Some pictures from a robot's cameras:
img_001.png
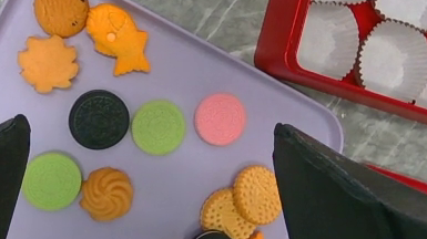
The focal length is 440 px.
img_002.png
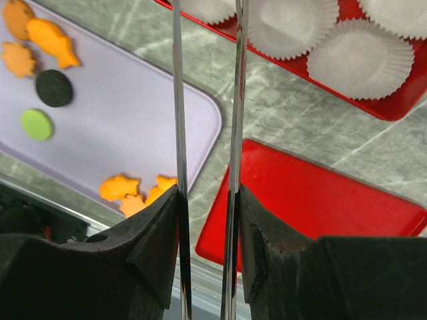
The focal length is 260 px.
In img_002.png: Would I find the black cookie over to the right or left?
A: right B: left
B: left
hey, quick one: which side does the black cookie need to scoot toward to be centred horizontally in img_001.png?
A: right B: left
A: right
